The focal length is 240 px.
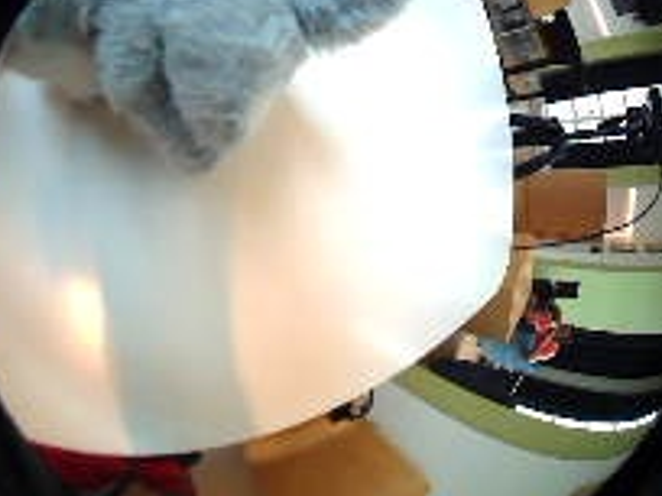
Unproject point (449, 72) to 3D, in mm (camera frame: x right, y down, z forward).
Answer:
(141, -181, 216)

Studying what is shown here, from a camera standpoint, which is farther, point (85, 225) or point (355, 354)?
point (355, 354)

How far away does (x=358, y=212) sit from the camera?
170 mm

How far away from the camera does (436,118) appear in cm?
20.7

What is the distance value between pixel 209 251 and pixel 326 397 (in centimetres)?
15.7

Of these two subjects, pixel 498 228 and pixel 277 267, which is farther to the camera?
pixel 498 228

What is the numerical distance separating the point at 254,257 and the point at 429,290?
17.7 centimetres

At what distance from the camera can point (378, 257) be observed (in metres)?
0.188

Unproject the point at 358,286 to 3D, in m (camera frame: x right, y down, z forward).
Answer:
(0.020, 0.029, 0.183)

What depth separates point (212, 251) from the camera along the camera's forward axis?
12.0 cm

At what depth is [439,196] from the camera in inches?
8.74

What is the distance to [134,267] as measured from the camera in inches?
3.87

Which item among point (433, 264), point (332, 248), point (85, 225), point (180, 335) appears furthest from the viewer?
point (433, 264)

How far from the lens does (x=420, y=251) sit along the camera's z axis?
0.711 feet

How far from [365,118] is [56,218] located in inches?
7.90

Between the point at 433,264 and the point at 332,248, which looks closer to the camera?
the point at 332,248

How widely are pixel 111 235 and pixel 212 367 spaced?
9.7 centimetres

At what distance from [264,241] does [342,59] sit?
139 mm

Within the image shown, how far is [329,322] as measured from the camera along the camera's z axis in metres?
0.174

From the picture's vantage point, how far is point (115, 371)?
99 millimetres

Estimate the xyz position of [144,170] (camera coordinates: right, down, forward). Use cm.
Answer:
(-9.1, -3.6, 9.3)

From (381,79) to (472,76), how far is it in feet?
0.609

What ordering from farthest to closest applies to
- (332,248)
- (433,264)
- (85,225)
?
1. (433,264)
2. (332,248)
3. (85,225)
